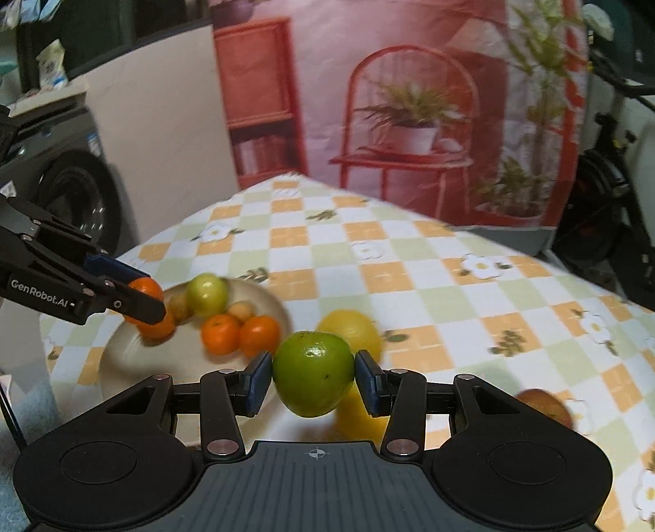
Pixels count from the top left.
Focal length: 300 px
**Question:** The green apple at [313, 375] closer than pixel [252, 173]? (yes/no)
**Answer:** Yes

**Question:** Say which is nearer to the lens: pixel [175, 126] or the plate at [123, 352]. Use a full sentence.
**Answer:** When pixel [175, 126] and the plate at [123, 352] are compared by distance to the camera, the closer is the plate at [123, 352].

**Question:** Seen from the camera, which is farther off, pixel [303, 272] or pixel [246, 514]? Use a full sentence.
**Answer:** Between pixel [246, 514] and pixel [303, 272], the one that lies farther from the camera is pixel [303, 272].

**Question:** Give the depth of pixel [473, 323] relative to the camera. Use a full sentence.
**Answer:** Judging by eye, pixel [473, 323] is 28.8 cm from the camera.

**Question:** closest to cam between pixel [461, 330] and pixel [356, 241]? Use a full sentence.
**Answer:** Between pixel [461, 330] and pixel [356, 241], the one more in the foreground is pixel [461, 330].

**Question:** Find the distance between the plate at [123, 352] and the green apple at [313, 375]. Use a full sentence.
**Answer:** The straight-line distance between the plate at [123, 352] and the green apple at [313, 375] is 24.6 cm.

